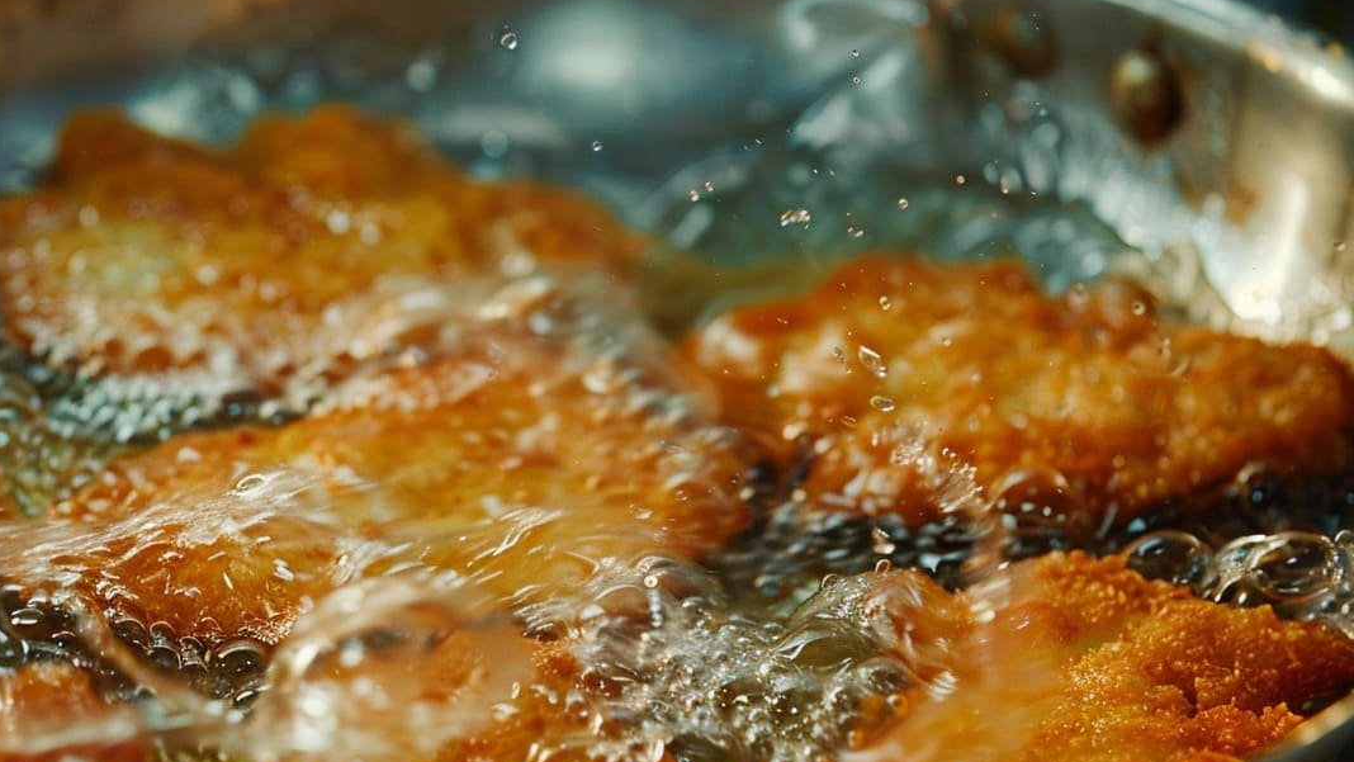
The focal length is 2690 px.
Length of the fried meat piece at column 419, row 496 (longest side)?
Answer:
11.0 cm
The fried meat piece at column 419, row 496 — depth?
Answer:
43.0 cm
